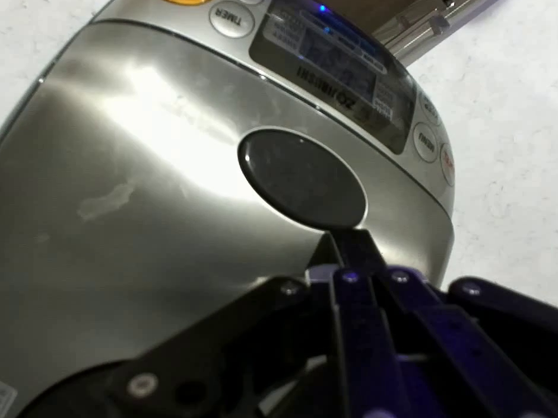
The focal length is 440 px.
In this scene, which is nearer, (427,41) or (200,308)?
(200,308)

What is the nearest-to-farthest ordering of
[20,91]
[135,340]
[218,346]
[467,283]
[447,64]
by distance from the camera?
1. [218,346]
2. [467,283]
3. [135,340]
4. [20,91]
5. [447,64]

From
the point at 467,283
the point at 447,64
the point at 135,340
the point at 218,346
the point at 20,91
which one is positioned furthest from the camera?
the point at 447,64

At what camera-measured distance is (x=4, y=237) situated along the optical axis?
0.499ft

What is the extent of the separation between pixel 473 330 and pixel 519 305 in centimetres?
2.6

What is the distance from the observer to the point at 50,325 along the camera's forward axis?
15.1cm

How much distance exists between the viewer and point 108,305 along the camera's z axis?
0.15 metres

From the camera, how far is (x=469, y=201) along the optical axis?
1.552ft

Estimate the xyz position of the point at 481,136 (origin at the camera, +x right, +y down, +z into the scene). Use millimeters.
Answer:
(212, -77, 464)

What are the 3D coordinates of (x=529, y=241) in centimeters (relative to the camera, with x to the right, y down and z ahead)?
(28.5, 3.7, 50.2)

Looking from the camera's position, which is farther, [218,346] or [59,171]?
[59,171]

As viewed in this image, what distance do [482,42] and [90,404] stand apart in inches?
19.11

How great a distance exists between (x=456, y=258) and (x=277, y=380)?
16.21 inches

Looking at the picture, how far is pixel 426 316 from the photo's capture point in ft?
0.33

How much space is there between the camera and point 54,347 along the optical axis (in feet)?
0.50

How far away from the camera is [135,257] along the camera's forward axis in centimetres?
15.7

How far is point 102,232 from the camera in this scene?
15.6 centimetres

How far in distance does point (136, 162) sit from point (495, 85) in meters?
0.42

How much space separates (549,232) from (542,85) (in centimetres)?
16.6

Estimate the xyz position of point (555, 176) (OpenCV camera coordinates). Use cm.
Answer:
(30.9, -3.6, 49.7)

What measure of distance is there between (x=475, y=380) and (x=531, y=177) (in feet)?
1.58

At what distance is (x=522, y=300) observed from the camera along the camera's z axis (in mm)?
116

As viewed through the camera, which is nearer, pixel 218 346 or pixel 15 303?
pixel 218 346
